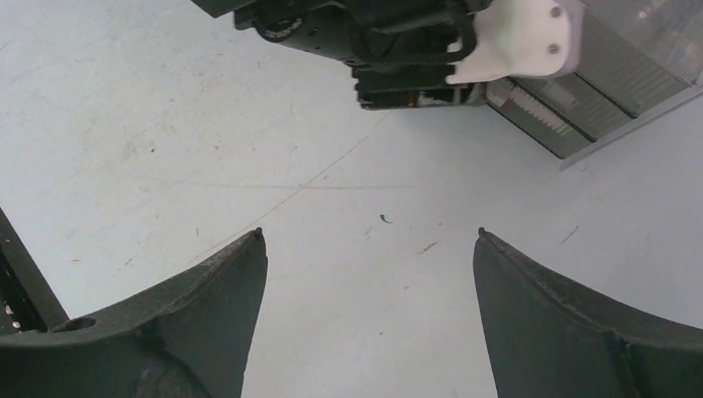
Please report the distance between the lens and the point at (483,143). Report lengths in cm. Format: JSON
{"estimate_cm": 41.8}

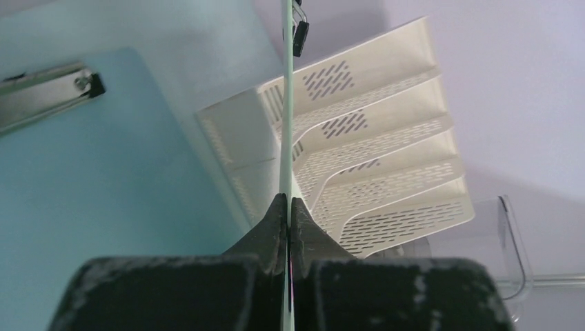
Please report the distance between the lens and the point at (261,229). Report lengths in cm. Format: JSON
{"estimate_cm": 9.8}

